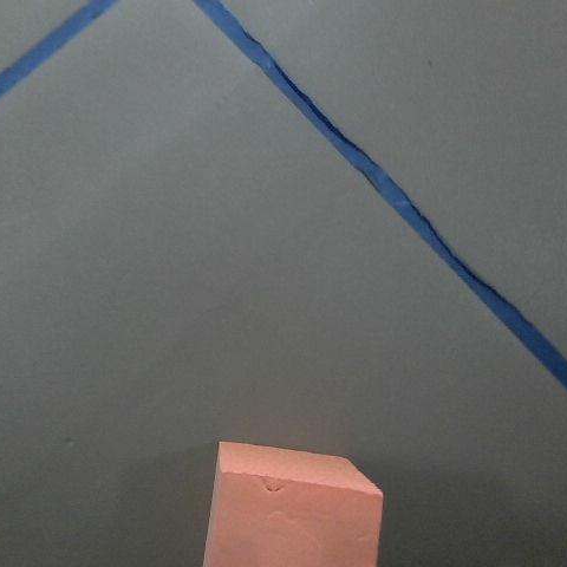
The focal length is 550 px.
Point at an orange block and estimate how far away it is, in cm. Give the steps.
Position in the image: (289, 508)
Opposite edges: (213, 503), (380, 524)
Apparent size = sqrt((380 - 213)^2 + (524 - 503)^2) = 168 px
True size ≈ 5.8 cm
Distance from the camera = focal length * true size / apparent size = 550 * 5.8 / 168 = 19.0 cm
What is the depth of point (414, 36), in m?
0.274
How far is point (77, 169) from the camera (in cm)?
27.0
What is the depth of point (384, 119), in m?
0.269
